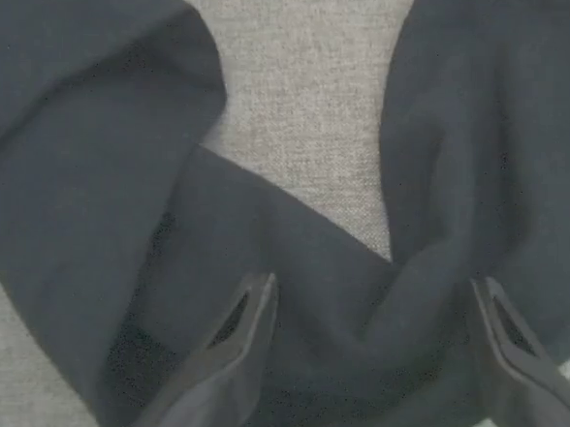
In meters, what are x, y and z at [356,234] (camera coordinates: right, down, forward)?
(0.019, 0.006, 0.126)

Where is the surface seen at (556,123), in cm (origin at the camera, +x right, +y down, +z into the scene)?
(7.2, -2.4, 11.9)

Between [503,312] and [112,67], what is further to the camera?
[112,67]

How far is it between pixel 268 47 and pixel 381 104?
1.47 inches

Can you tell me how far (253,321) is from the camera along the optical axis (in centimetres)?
8.9

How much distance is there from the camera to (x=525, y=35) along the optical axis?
12.9cm

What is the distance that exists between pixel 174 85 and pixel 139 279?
0.057 m

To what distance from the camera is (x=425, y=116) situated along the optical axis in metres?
0.124

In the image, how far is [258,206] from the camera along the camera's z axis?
125 mm

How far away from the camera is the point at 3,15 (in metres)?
0.145

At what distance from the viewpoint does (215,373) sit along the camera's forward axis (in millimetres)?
77

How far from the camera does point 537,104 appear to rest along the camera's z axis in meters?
0.121

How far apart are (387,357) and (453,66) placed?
0.081 m

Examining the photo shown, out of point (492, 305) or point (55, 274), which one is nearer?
point (492, 305)

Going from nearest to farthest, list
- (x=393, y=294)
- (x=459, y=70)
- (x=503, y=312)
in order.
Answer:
(x=503, y=312)
(x=393, y=294)
(x=459, y=70)

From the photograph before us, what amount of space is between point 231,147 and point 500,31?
0.083 meters

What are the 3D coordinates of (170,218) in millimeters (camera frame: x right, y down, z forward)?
(-30, 2, 132)

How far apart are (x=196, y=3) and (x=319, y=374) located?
4.47 inches

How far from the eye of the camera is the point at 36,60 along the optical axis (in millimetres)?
141

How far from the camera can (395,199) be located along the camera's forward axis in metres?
0.125

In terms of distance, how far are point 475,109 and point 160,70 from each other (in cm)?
8.9

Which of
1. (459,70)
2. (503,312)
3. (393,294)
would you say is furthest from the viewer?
(459,70)

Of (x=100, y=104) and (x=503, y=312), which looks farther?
(x=100, y=104)
